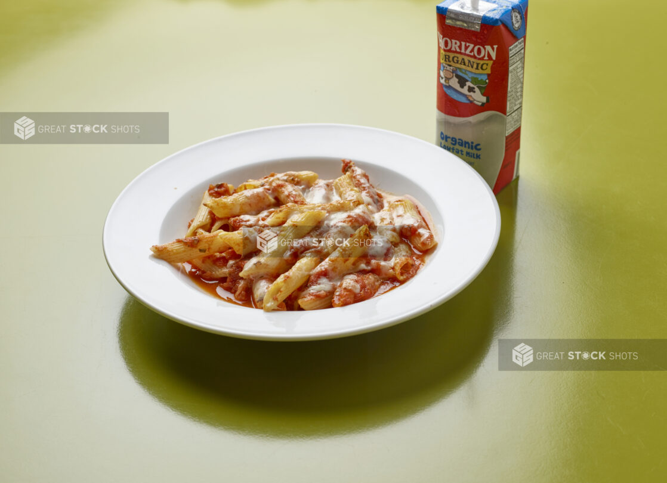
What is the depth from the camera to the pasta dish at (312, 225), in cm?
83.3
